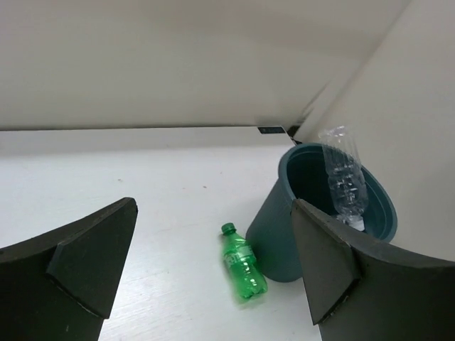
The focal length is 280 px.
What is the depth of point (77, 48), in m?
0.529
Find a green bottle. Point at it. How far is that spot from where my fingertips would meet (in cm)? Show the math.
Where the fingertips would meet: at (212, 204), depth ≈ 14.9 cm
Green bottle: at (249, 280), depth ≈ 53.7 cm
Forward = object depth − fingertip depth = 53.7 − 14.9 = 38.8 cm
Right of the fingertips ≈ 5.8 cm
Down from the fingertips ≈ 19.1 cm
Total distance = √(forward² + right² + down²) = √(38.8² + 5.8² + 19.1²) = 43.6 cm
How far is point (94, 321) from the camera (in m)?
0.105
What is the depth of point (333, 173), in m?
0.524
